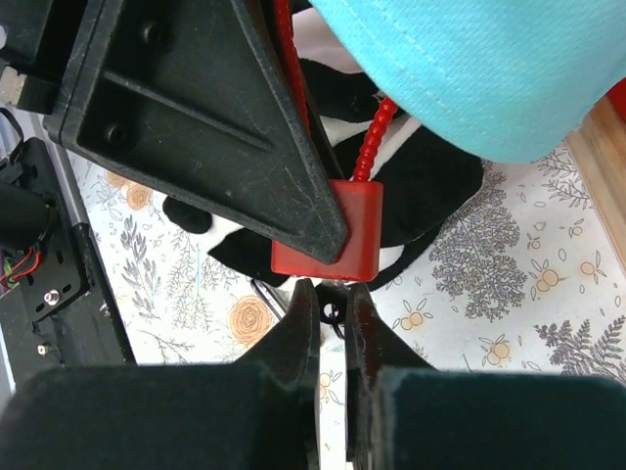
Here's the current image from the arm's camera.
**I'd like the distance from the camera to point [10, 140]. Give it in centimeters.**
50.0 centimeters

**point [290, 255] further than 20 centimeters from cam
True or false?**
False

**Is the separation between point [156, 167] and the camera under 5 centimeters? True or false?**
False

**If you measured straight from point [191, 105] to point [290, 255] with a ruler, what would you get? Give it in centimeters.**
5.1 centimeters

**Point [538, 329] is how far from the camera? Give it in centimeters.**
27.2 centimeters

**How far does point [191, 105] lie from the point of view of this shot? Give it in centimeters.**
12.1 centimeters

